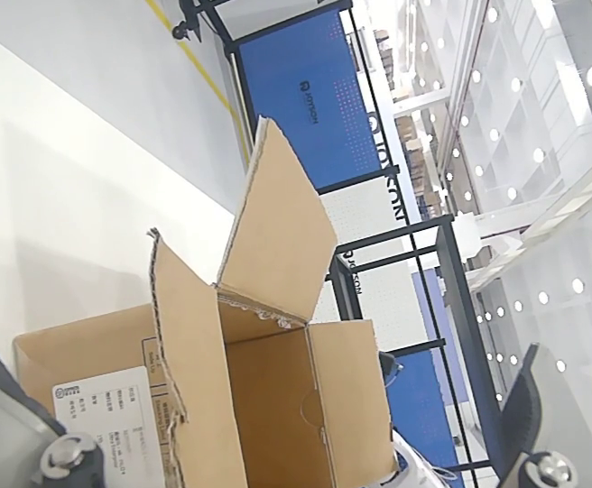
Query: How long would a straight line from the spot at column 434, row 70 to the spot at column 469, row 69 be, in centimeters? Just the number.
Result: 45.7
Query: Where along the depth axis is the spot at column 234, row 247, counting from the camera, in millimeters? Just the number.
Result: 287
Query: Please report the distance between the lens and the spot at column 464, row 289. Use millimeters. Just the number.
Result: 1146
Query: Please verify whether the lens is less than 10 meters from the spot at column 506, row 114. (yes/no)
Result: Yes
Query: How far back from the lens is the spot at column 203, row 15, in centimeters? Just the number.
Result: 359.3
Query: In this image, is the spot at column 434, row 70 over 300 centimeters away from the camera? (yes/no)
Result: Yes
